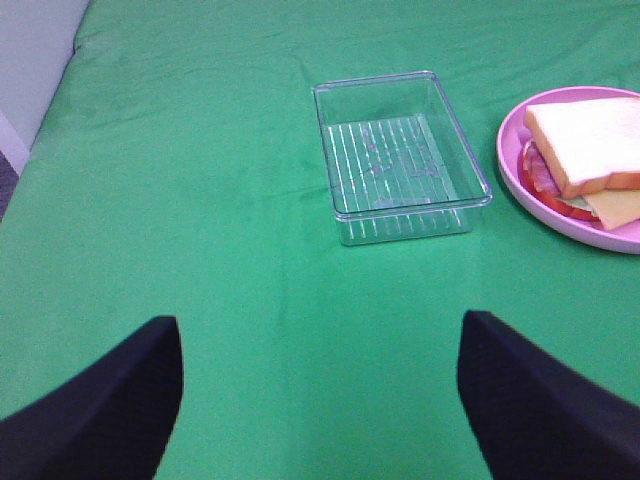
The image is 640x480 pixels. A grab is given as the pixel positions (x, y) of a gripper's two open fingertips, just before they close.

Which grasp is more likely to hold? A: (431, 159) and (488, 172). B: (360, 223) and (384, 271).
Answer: A

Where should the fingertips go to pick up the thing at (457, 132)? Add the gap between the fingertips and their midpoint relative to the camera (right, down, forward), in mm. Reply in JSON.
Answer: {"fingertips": [[428, 153], [478, 152]], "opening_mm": 48, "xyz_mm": [134, -65, 489]}

